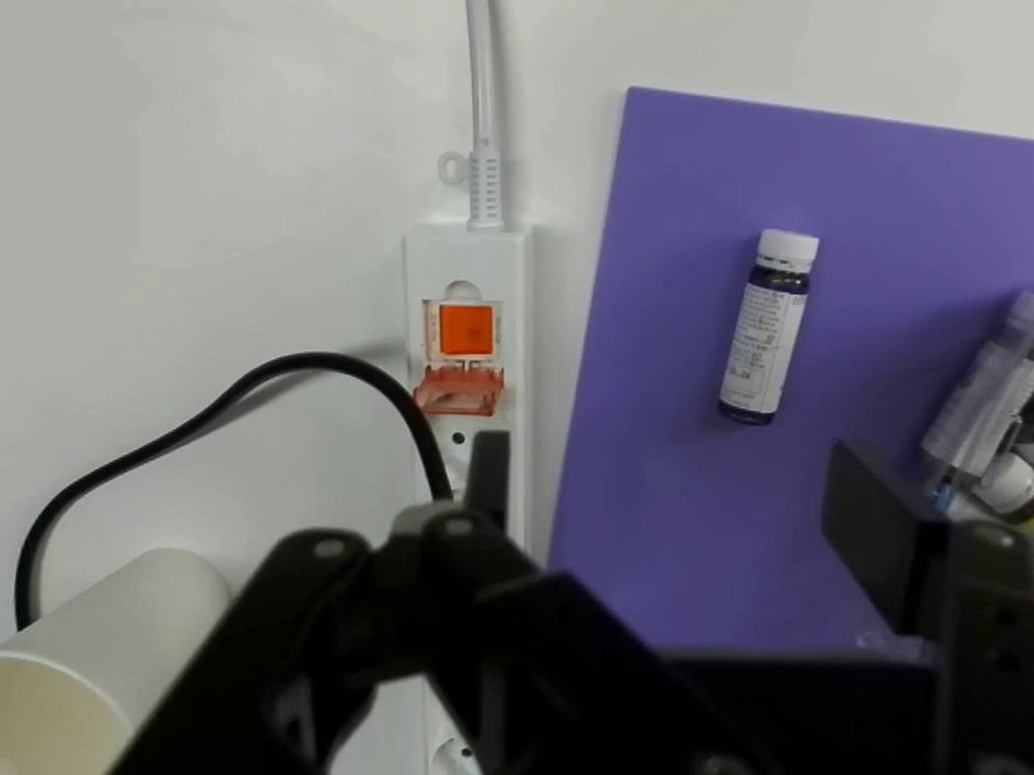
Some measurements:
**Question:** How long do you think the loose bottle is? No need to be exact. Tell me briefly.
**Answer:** around 3 inches

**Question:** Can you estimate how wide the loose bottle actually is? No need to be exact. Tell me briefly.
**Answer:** About 1 inch, judging by the image.

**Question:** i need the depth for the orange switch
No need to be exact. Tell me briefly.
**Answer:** Around 13 inches.

